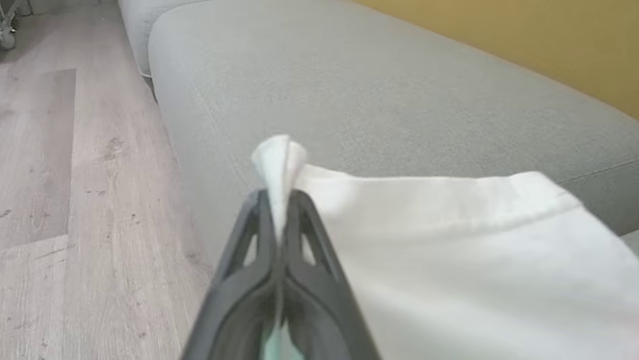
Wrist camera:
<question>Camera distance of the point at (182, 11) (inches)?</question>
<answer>46.8 in</answer>
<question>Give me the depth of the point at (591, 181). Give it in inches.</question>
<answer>21.7 in</answer>
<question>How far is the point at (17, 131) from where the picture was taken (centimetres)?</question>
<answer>138.4 cm</answer>
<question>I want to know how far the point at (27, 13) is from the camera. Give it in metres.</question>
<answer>2.760 m</answer>
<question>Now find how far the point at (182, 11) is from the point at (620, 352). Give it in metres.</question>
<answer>1.197 m</answer>
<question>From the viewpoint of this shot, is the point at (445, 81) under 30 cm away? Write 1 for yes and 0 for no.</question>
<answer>0</answer>
